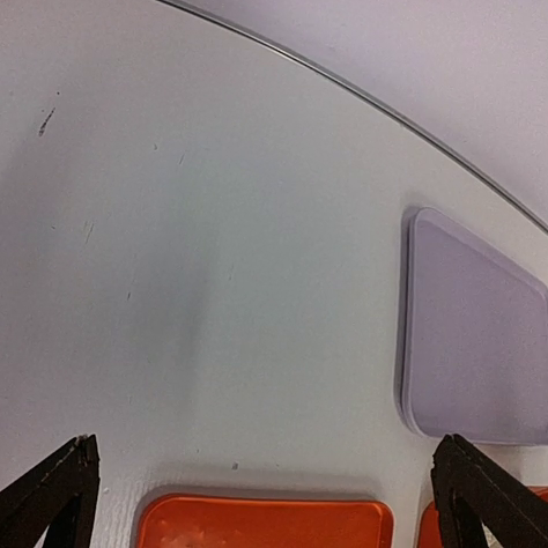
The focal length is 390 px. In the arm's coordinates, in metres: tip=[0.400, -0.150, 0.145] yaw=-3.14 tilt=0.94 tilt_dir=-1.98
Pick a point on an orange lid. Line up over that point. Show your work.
Orange lid: at (180, 519)
Spot straight below the gripper: (150, 436)
Error right in the picture ≈ 0.019 m
Error up in the picture ≈ -0.050 m
Picture right, in the arm's axes = (cos(yaw), sin(yaw)) = (cos(-3.14), sin(-3.14)) = (-1.000, -0.002)
Picture up, in the arm's axes = (-sin(yaw), cos(yaw)) = (0.002, -1.000)
Move = error right * picture right + error up * picture up = 0.019 * (-1.000, -0.002) + (-0.050) * (0.002, -1.000) = (-0.019, 0.050) m
Goal = tip + move = (0.400, -0.150) + (-0.019, 0.050) = (0.381, -0.100) m
Length of the move = sqrt((-0.019)^2 + 0.050^2) = 0.053 m
Lined up before moving (within 0.02 m)? 0.053 >= 0.02, so no
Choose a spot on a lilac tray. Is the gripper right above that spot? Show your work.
Lilac tray: at (481, 377)
Spot straight below the gripper: (150, 436)
Error right in the picture ≈ 0.313 m
Error up in the picture ≈ 0.042 m
Picture right, in the arm's axes = (cos(yaw), sin(yaw)) = (cos(-3.14), sin(-3.14)) = (-1.000, -0.002)
Picture up, in the arm's axes = (-sin(yaw), cos(yaw)) = (0.002, -1.000)
Move = error right * picture right + error up * picture up = 0.313 * (-1.000, -0.002) + 0.042 * (0.002, -1.000) = (-0.313, -0.043) m
Goal = tip + move = (0.400, -0.150) + (-0.313, -0.043) = (0.087, -0.193) m
Length of the move = sqrt((-0.313)^2 + (-0.043)^2) = 0.316 m
Lined up (within 0.02 m)? 0.316 >= 0.02, so no
